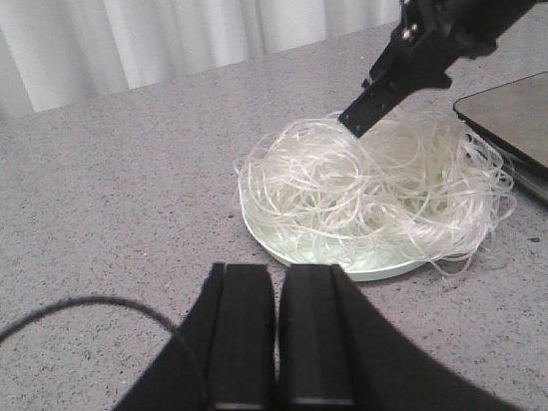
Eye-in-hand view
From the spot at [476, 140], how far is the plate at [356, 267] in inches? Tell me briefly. About 6.4 inches apart.
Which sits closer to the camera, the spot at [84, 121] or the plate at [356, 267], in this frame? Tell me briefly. Closer: the plate at [356, 267]
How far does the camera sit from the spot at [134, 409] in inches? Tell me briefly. Depth: 2.7 inches.
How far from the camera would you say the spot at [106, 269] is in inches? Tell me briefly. Roughly 15.7 inches.
